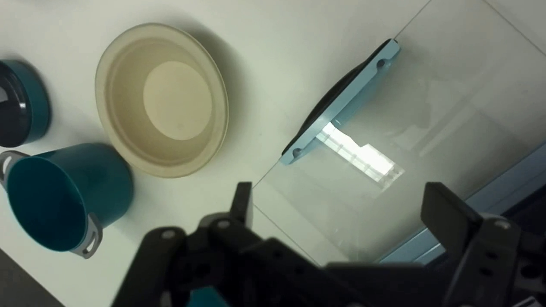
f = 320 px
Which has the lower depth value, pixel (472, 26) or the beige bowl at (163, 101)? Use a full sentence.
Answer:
Between the beige bowl at (163, 101) and pixel (472, 26), the nearer to the camera turns out to be pixel (472, 26).
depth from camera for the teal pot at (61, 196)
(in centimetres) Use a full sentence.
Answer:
The camera is separated from the teal pot at (61, 196) by 41.9 centimetres.
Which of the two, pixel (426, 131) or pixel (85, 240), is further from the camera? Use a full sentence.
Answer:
Of pixel (426, 131) and pixel (85, 240), the one with the larger depth is pixel (85, 240).
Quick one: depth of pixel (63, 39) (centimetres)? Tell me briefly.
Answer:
Measured from the camera, pixel (63, 39) is 38.7 centimetres away.
